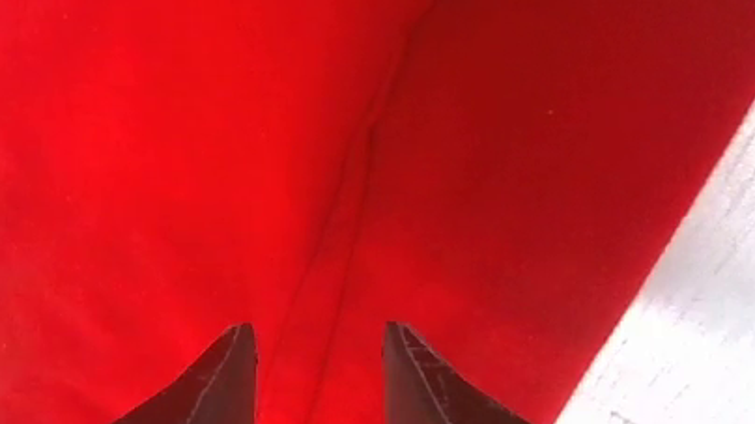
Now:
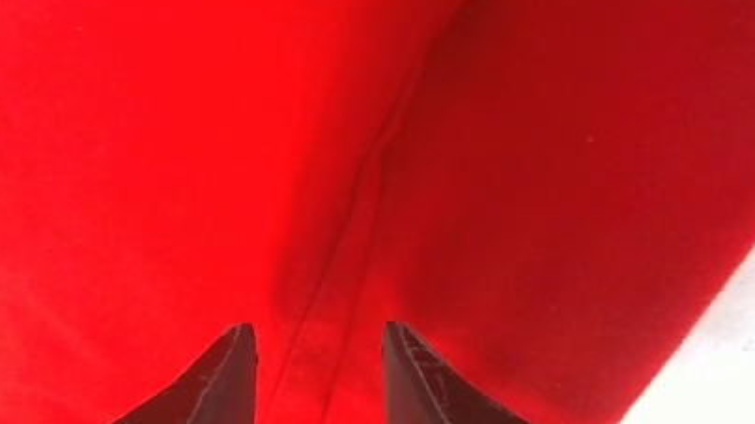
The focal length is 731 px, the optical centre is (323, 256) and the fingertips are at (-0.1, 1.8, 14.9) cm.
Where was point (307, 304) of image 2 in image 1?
[301, 279]
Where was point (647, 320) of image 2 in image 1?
[602, 278]
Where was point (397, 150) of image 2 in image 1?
[380, 131]
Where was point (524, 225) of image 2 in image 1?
[492, 195]
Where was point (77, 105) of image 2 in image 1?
[91, 97]
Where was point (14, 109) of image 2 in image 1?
[32, 102]
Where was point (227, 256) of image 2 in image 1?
[227, 235]
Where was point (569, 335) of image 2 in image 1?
[534, 297]
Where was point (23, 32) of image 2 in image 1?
[42, 35]
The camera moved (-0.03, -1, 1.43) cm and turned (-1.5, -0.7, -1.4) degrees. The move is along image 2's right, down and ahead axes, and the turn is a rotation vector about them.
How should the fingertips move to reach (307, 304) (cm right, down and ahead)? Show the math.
Same point in image 1: (301, 279)
Lens distortion: small
Without the rotation = (301, 279) rotated by (1.5, 0.7, 1.4) degrees = (310, 259)
Disparity in y = 259 − 304 = -45 px
Pixels from centre = 259 − 256 = 3 px
Depth = (focal length × move down − pixels from centre × move ahead) / disparity = (731 × (-1) − 3 × 1.43) / (-45) = (-731 − 4.29) / (-45) = -735.29 / (-45) = 16.3 cm
Right of the camera = (x − centre x) × depth / focal length = (307 − 323) × 16.3 / 731 = -0.4 cm
Down from the camera = (y − centre y) × depth / focal length = (304 − 256) × 16.3 / 731 = 1.1 cm
Offset = (right, down, depth) − fingertips = (-0.4, 1.1, 16.3) − (-0.1, 1.8, 14.9) = (-0.3, -0.7, 1.4) cm
Is that point where the fingertips would close? maybe
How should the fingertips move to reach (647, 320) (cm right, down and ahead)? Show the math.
Same point in image 1: (602, 278)
Lens distortion: small
Without the rotation = (602, 278) rotated by (1.5, 0.7, 1.4) degrees = (612, 266)
Disparity in y = 266 − 320 = -54 px
Pixels from centre = 266 − 256 = 10 px
Depth = (focal length × move down − pixels from centre × move ahead) / disparity = (731 × (-1) − 10 × 1.43) / (-54) = (-731 − 14.3) / (-54) = -745.3 / (-54) = 13.8 cm
Right of the camera = (x − centre x) × depth / focal length = (647 − 323) × 13.8 / 731 = 6.1 cm
Down from the camera = (y − centre y) × depth / focal length = (320 − 256) × 13.8 / 731 = 1.2 cm
Offset = (right, down, depth) − fingertips = (6.1, 1.2, 13.8) − (-0.1, 1.8, 14.9) = (6.2, -0.6, -1.1) cm
Is that point where the fingertips would close? no
